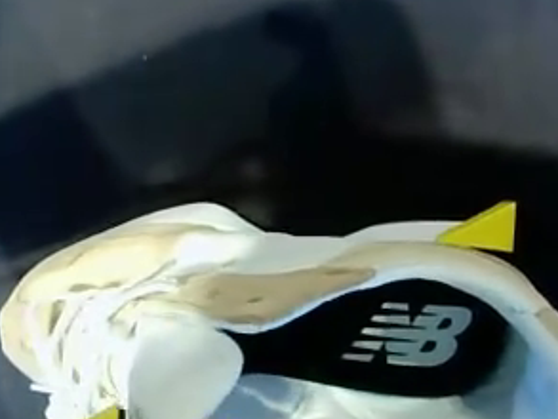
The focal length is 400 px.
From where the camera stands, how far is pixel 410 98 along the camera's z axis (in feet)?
0.676

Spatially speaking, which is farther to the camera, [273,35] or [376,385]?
[273,35]

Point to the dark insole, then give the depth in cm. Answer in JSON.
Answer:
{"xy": [395, 338], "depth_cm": 17.3}

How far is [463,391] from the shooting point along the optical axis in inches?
6.53

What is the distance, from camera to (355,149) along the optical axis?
21.1cm

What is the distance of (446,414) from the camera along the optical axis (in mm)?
153

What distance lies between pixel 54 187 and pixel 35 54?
10.1cm

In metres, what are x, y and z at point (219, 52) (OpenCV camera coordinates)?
(-0.029, -0.090, 0.217)

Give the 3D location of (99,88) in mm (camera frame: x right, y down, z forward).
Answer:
(-107, -79, 227)

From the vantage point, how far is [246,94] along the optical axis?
0.217 m

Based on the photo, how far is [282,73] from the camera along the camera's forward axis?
0.701 feet

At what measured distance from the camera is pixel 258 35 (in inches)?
8.43

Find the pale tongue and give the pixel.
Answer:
(176, 366)

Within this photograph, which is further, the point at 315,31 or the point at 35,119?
the point at 35,119

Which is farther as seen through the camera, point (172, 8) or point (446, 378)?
point (172, 8)

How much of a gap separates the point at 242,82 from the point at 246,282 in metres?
0.132

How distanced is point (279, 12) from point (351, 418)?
20.8 centimetres

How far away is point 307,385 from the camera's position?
6.95 inches

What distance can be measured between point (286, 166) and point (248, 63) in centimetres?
6.1
